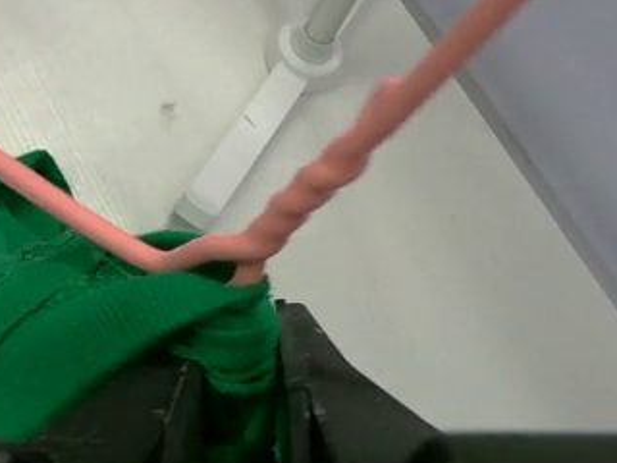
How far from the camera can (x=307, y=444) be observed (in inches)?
3.38

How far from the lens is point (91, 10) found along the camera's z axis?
57.5cm

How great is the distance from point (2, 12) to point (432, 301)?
1.289ft

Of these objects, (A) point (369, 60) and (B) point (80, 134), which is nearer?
(B) point (80, 134)

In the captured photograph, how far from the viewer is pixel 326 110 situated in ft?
2.052

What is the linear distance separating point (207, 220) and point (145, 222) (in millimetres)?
45

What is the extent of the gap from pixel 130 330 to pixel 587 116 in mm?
603

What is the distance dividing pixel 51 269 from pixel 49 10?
49.4 centimetres

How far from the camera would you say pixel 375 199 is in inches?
24.13

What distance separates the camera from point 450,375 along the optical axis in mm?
581

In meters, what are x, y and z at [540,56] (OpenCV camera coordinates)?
(0.196, -0.148, 0.656)

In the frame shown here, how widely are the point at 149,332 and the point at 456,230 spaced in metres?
0.540

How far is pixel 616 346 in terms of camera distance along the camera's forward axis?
65.1cm

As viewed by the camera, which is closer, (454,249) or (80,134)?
(80,134)

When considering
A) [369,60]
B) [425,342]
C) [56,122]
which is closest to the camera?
[56,122]

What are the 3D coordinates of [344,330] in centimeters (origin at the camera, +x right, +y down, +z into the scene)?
(2.5, 7.2, 56.0)

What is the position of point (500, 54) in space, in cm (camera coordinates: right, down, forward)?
(16.9, -15.7, 68.5)

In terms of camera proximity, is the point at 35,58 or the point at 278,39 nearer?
the point at 35,58

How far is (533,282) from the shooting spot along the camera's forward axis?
642mm

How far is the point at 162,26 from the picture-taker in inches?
23.45

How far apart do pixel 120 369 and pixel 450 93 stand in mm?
614

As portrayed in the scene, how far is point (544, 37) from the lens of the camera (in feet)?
2.114

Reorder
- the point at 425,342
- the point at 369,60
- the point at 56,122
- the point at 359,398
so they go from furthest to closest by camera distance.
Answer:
the point at 369,60, the point at 425,342, the point at 56,122, the point at 359,398
